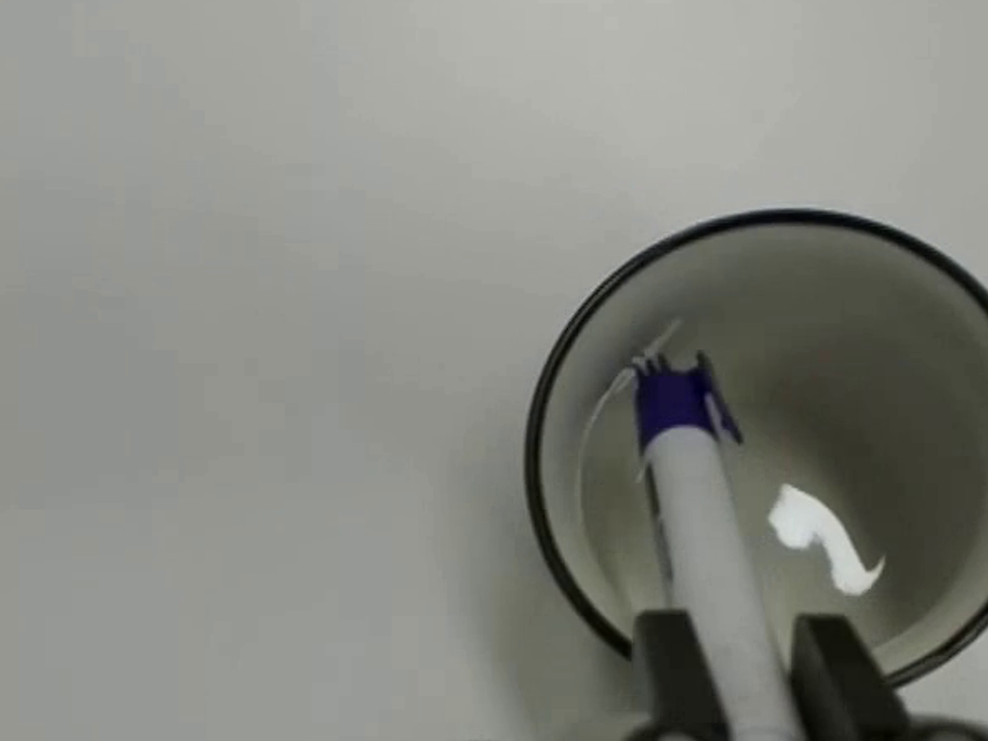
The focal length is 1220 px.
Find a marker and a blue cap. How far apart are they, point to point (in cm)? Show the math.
Marker: pixel (713, 588), depth ≈ 17.8 cm
Blue cap: pixel (677, 393), depth ≈ 22.4 cm
Offset across the image ≈ 3.5 cm
Depth offset = 22.4 − 17.8 = 4.6 cm
Distance = √(offset across the image² + depth offset²) = √(3.5² + 4.6²) = 5.8 cm
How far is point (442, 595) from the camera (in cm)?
31.2
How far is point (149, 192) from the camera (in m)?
0.345
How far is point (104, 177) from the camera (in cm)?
34.8
